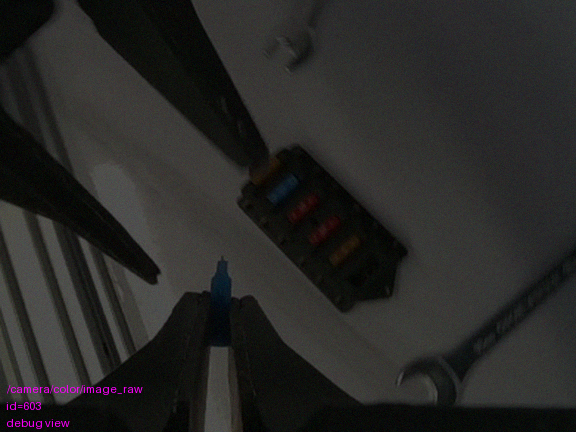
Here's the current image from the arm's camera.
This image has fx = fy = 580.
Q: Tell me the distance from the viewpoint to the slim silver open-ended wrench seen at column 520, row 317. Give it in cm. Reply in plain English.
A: Approximately 32.3 centimetres.
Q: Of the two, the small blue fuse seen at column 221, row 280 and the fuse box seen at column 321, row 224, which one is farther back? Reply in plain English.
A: The fuse box is the farther one.
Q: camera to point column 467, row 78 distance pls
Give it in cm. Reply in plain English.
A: 35.1 centimetres from the camera.
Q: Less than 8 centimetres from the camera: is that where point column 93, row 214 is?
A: No
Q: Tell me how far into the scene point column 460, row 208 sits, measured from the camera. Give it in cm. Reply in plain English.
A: Approximately 34.1 centimetres.
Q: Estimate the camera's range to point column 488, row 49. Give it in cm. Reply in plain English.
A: I'd say 35.2 centimetres.
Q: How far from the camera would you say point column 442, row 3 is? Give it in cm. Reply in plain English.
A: Approximately 36.1 centimetres.
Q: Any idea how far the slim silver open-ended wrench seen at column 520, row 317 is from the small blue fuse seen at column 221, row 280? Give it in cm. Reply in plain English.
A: They're about 23.4 centimetres apart.
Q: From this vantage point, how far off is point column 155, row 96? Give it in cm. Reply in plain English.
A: Depth: 38.7 centimetres.
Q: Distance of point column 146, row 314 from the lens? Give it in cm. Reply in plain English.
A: 36.5 centimetres or so.
